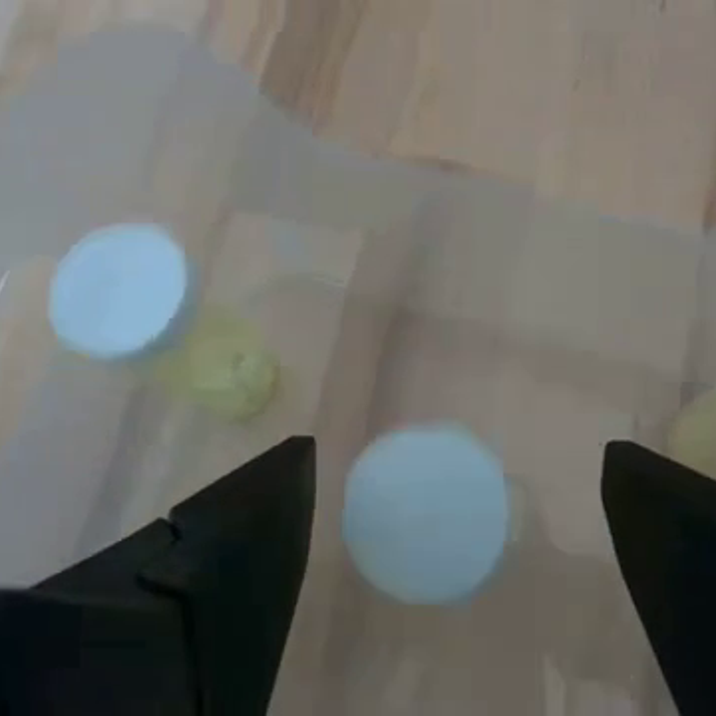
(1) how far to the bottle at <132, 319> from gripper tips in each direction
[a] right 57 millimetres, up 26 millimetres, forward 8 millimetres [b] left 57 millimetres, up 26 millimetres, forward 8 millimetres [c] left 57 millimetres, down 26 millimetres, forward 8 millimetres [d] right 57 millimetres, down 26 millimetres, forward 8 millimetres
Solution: b
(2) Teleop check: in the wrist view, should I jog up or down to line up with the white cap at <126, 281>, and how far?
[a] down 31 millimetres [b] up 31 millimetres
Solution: b
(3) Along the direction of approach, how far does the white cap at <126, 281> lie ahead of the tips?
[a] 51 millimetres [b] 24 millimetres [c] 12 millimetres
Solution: c
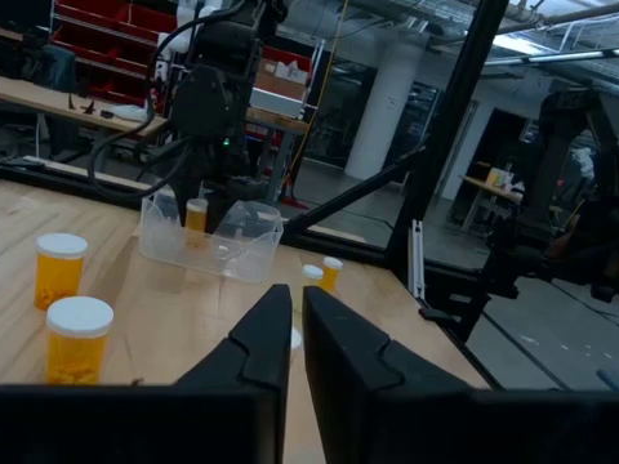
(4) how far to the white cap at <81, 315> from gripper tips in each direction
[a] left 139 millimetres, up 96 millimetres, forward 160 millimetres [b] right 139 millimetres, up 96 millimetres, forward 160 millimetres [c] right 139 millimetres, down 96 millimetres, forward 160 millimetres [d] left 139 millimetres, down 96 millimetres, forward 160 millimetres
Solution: d
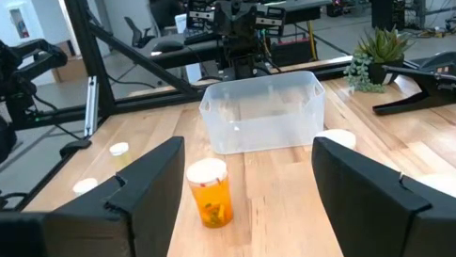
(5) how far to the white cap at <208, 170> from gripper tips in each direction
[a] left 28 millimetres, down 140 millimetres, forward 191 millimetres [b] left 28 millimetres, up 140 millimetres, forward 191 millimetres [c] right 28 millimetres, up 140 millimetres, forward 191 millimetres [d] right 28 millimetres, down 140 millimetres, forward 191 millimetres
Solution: a
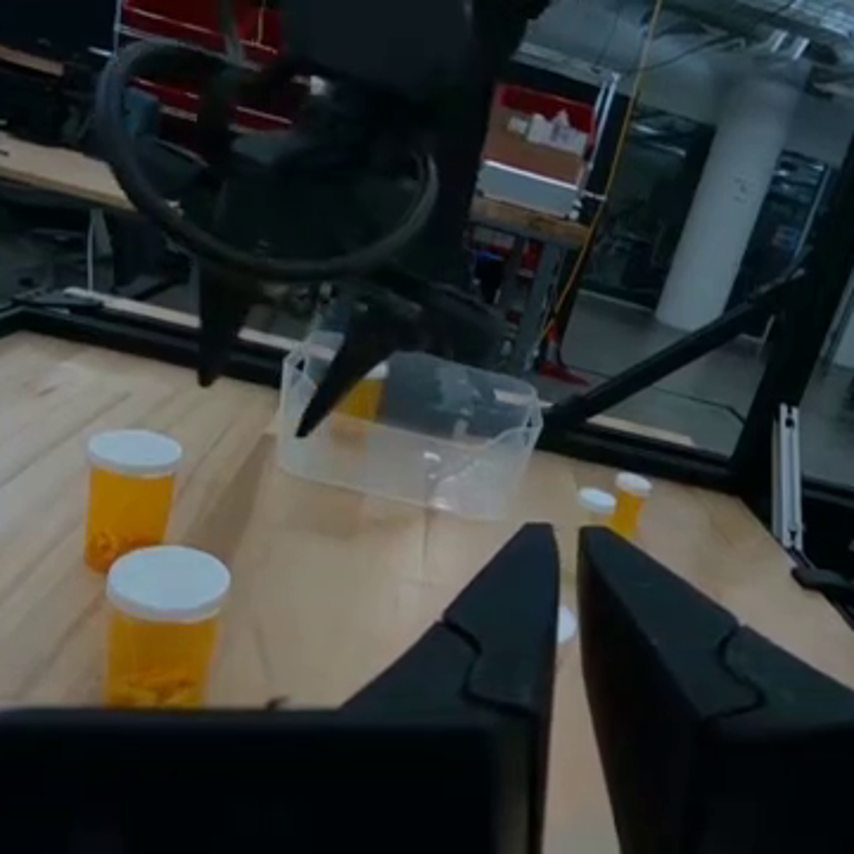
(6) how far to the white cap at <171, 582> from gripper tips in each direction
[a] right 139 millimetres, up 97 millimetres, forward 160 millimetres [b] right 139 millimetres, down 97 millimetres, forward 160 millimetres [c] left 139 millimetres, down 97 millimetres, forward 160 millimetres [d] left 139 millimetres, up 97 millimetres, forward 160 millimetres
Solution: c
